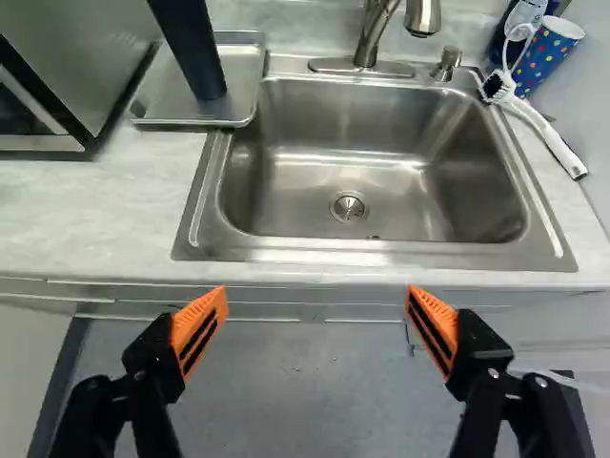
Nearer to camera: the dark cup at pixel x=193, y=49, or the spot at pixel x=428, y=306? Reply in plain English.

The dark cup at pixel x=193, y=49 and the spot at pixel x=428, y=306 differ in depth, and the closer of them is the spot at pixel x=428, y=306.

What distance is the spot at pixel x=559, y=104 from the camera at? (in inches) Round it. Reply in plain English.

The depth of the spot at pixel x=559, y=104 is 18 inches.

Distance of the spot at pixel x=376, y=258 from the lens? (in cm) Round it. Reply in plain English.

The spot at pixel x=376, y=258 sits 34 centimetres from the camera.

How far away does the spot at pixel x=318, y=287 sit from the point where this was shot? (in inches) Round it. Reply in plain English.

In camera coordinates, the spot at pixel x=318, y=287 has a depth of 14 inches.

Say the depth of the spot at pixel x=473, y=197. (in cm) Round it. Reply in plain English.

From the lens, the spot at pixel x=473, y=197 is about 52 centimetres away.

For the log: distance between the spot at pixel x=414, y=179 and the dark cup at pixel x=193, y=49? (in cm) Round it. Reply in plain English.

The spot at pixel x=414, y=179 and the dark cup at pixel x=193, y=49 are 60 centimetres apart.

